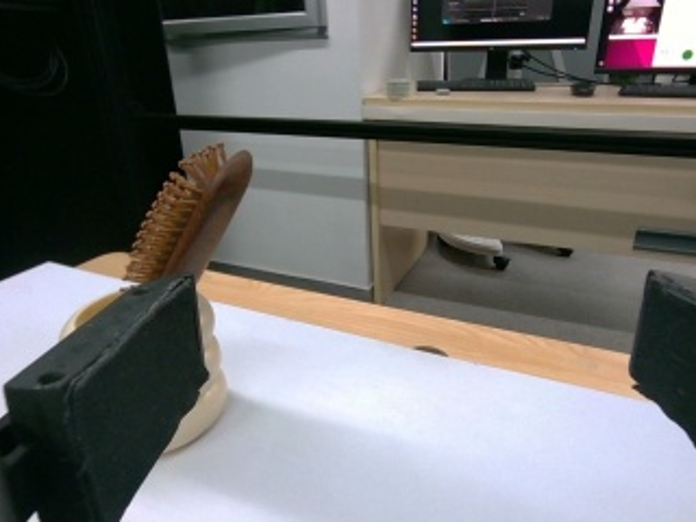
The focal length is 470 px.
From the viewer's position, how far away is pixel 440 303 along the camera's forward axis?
68.84 inches

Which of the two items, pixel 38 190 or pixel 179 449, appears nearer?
pixel 179 449

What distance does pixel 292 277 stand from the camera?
71.73 inches

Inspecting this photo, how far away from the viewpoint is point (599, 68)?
1.413 m

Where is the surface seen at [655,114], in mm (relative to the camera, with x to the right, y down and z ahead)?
(743, -354, 1090)

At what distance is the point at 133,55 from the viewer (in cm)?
143.0

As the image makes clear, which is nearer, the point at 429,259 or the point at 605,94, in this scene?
the point at 605,94

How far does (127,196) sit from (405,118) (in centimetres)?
91.7

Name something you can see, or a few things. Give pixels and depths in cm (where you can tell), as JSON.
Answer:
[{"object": "wooden desk", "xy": [588, 172], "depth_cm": 124.5}, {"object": "cup", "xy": [205, 409]}]

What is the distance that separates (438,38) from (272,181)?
0.765 metres

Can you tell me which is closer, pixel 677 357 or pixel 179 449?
pixel 677 357

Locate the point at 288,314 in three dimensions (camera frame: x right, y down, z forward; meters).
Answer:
(-0.069, 0.062, 0.559)

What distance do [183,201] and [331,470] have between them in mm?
204

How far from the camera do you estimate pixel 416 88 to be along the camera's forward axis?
1525 mm

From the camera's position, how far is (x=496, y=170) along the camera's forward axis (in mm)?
1358

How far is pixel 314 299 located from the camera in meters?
0.589

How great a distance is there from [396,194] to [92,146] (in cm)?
99.3

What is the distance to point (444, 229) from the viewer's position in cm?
152.0
